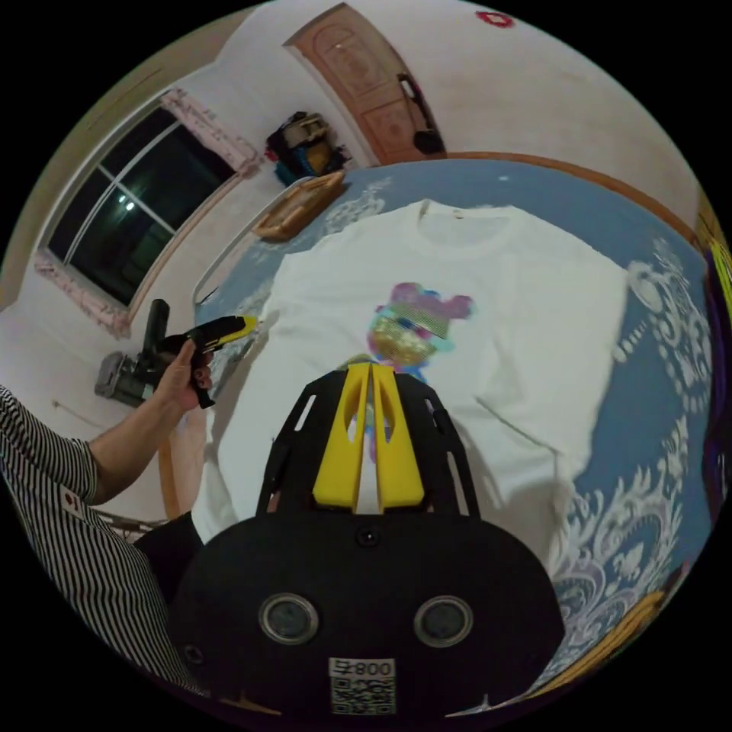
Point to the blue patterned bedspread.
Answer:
[655,428]

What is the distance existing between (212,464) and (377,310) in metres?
0.486

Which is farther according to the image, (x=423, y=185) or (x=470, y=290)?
(x=423, y=185)

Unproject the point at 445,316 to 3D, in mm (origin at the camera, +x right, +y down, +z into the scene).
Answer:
(106, -78, 275)

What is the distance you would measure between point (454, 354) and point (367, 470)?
6.80 inches

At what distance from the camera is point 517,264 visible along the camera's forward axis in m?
0.249

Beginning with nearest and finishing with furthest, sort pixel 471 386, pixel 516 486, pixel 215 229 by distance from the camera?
pixel 516 486 → pixel 471 386 → pixel 215 229

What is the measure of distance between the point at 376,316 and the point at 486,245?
0.743 ft

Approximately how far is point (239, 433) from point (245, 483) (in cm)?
10.5

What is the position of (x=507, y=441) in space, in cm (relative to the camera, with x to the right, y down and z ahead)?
(13.7, 6.8, 17.8)

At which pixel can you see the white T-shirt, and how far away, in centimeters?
(489, 305), 25.1 centimeters

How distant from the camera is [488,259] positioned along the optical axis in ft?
0.903

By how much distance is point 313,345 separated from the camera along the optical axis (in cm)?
36.9

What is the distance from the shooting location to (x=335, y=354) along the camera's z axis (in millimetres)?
336

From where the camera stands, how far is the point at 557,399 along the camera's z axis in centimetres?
17.1

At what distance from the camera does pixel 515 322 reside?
225mm

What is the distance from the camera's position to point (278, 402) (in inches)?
13.90

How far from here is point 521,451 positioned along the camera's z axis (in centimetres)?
16.8

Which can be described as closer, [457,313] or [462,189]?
[457,313]
